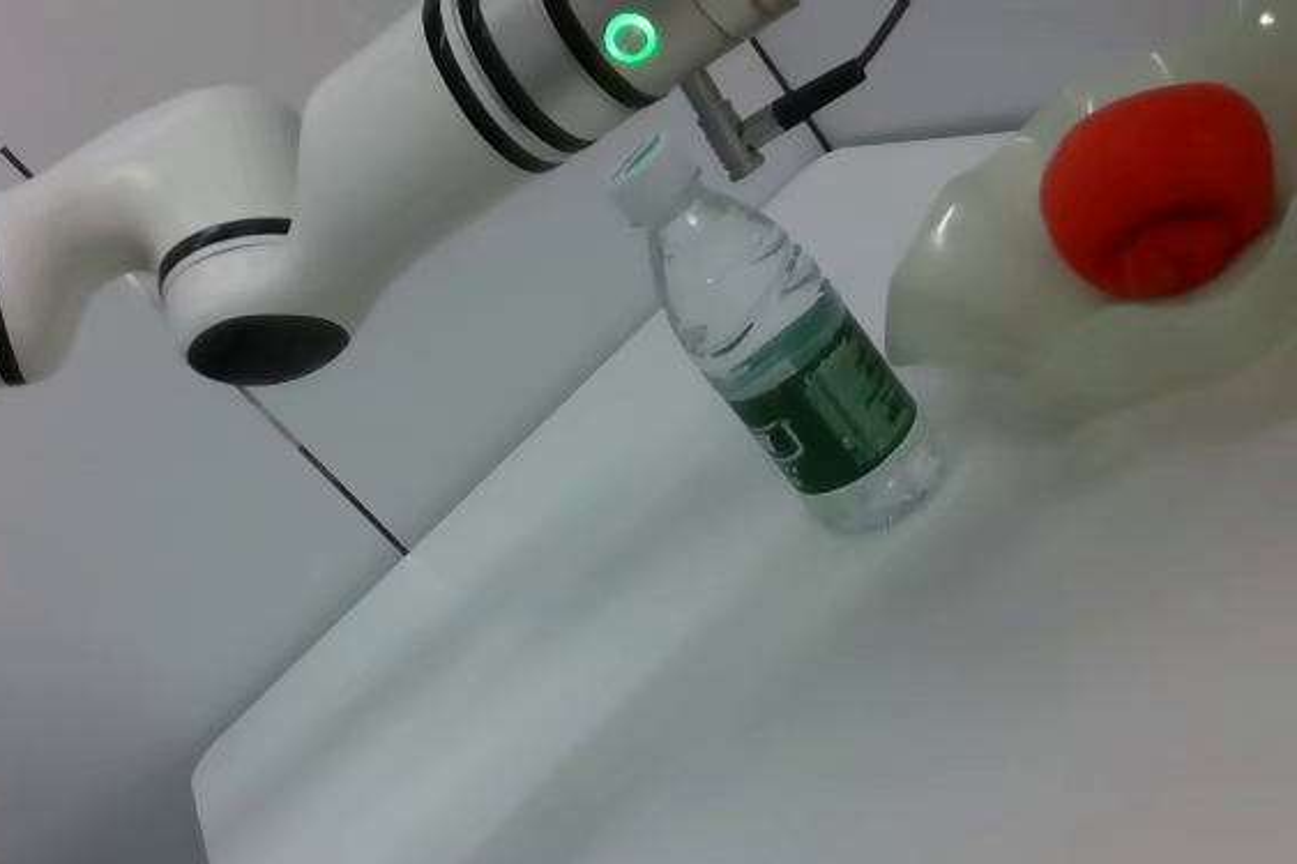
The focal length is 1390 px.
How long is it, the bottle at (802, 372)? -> Roughly 7.1 in
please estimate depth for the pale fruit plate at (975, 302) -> Roughly 23.5 in
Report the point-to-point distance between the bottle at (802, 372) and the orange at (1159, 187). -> Roughly 5.9 in
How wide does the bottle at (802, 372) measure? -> Roughly 2.4 in
